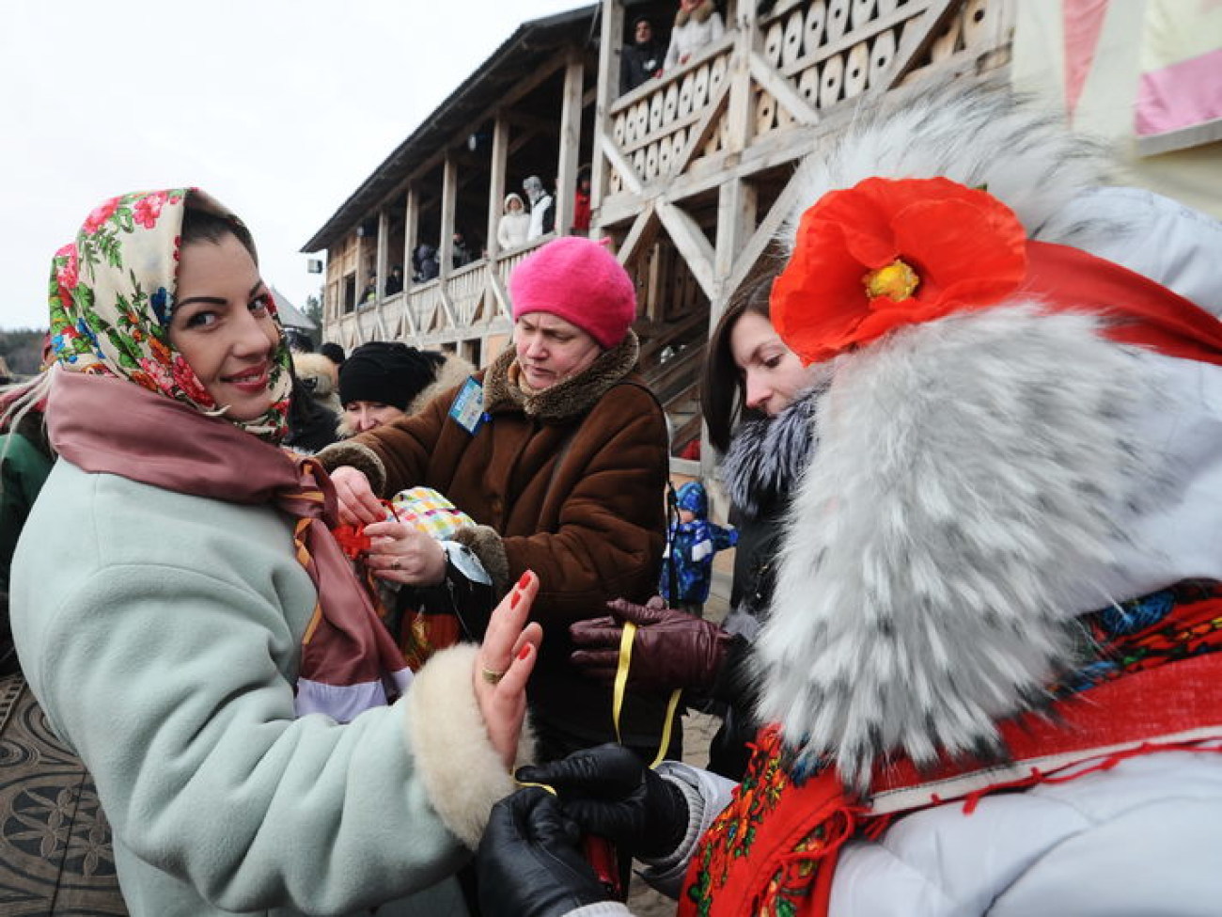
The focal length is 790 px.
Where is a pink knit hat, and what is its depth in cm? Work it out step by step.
Location: (577, 288)
Edges: (518, 265), (635, 312)
Size in pixels = √((635 - 518)² + (312 - 265)²) = 126 px
True size ≈ 19.2 cm
Depth = focal length × true size / size in pixels = 790 × 19.2 / 126 = 120.4 cm
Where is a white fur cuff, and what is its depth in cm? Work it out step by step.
Location: (457, 744)
Edges: (438, 653), (477, 844)
Size in pixels = √((477 - 438)² + (844 - 653)²) = 195 px
True size ≈ 15.6 cm
Depth = focal length × true size / size in pixels = 790 × 15.6 / 195 = 63.2 cm
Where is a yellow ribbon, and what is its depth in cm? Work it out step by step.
Location: (623, 685)
Edges: (623, 623), (661, 762)
Size in pixels = √((661 - 623)² + (762 - 623)²) = 144 px
True size ≈ 16.5 cm
Depth = focal length × true size / size in pixels = 790 × 16.5 / 144 = 90.5 cm
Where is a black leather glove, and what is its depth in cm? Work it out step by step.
Location: (618, 798)
Edges: (522, 768), (685, 832)
Size in pixels = √((685 - 522)² + (832 - 768)²) = 175 px
True size ≈ 16.6 cm
Depth = focal length × true size / size in pixels = 790 × 16.6 / 175 = 74.9 cm
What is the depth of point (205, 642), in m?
0.619
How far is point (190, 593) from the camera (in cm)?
63.2
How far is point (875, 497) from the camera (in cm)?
51.1
